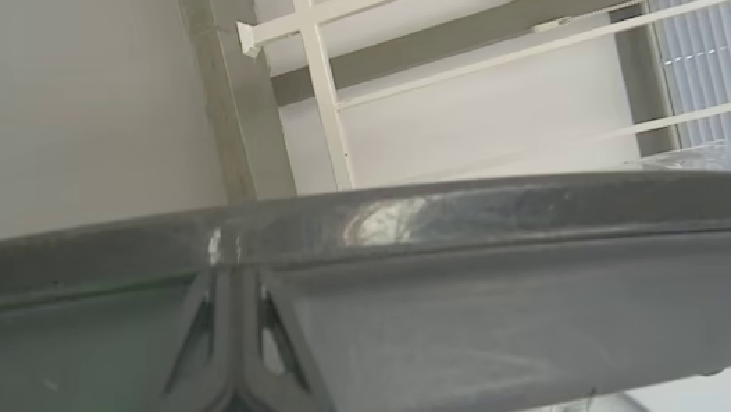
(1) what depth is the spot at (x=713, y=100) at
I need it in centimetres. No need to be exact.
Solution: The spot at (x=713, y=100) sits about 113 cm away.
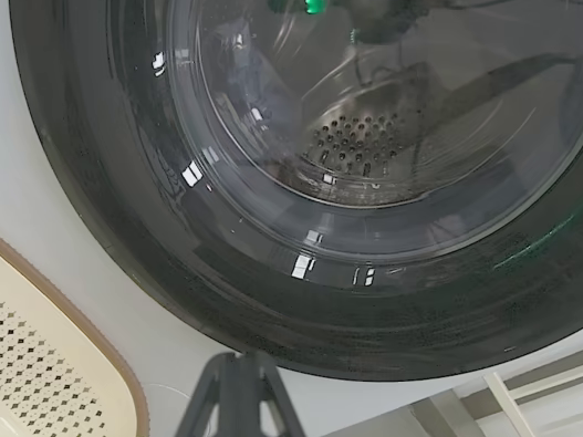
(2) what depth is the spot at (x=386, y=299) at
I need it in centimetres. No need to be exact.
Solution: The spot at (x=386, y=299) sits about 41 cm away.
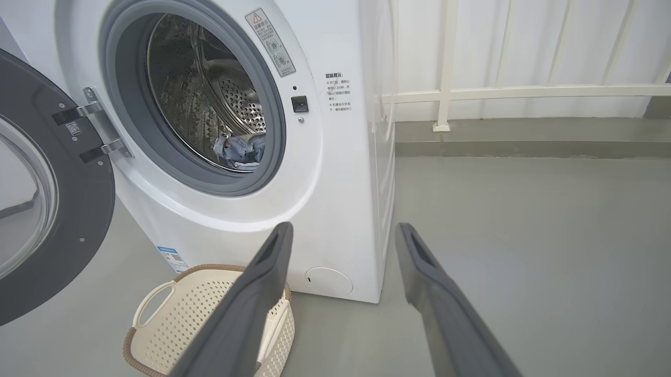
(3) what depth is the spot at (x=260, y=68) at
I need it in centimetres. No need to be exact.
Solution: The spot at (x=260, y=68) sits about 32 cm away.
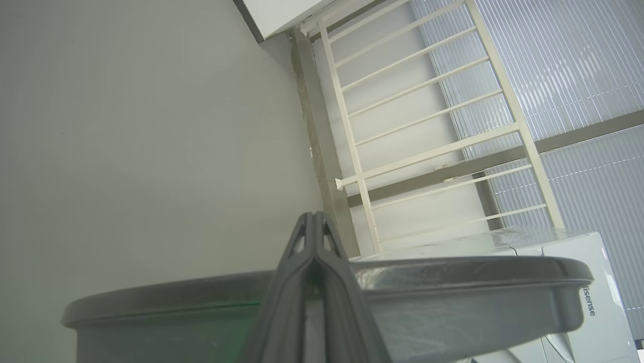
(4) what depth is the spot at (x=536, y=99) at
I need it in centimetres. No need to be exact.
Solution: The spot at (x=536, y=99) sits about 96 cm away.
